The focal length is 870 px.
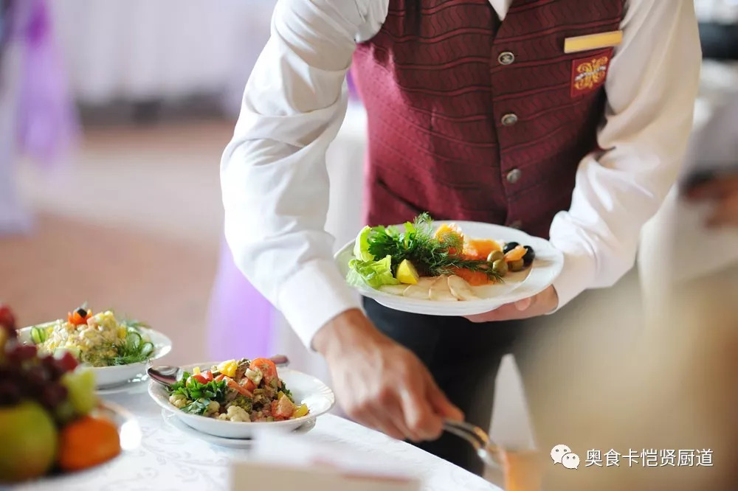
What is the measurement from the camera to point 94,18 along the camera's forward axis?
5.67m

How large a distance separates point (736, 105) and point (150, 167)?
3.68m

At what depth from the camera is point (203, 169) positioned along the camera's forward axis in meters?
5.32

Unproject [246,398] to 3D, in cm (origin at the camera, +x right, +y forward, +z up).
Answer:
(-16, 110, -19)

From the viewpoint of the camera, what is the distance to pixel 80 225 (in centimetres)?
422

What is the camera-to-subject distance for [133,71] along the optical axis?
590 cm

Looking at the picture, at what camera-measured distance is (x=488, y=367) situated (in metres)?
1.62

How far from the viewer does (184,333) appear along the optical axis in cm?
330

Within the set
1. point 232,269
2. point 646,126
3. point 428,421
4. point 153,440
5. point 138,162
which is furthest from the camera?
point 138,162

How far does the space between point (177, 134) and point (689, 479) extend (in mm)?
4522

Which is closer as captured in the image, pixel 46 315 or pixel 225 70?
pixel 46 315

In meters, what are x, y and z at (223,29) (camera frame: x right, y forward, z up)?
(-1.03, 6.17, 1.53)

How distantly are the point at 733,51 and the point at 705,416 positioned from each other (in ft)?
4.09

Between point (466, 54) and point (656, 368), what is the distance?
1.42 meters

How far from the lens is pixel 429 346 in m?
1.56

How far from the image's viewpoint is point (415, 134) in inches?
56.0

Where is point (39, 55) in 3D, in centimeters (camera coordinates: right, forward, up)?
(-145, 383, 84)

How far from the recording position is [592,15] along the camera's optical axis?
4.42 ft

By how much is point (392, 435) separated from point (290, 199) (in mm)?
353

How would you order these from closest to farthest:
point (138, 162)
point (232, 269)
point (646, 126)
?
point (646, 126) < point (232, 269) < point (138, 162)

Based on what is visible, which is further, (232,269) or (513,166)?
(232,269)

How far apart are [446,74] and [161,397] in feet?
2.10

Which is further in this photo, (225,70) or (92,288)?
(225,70)
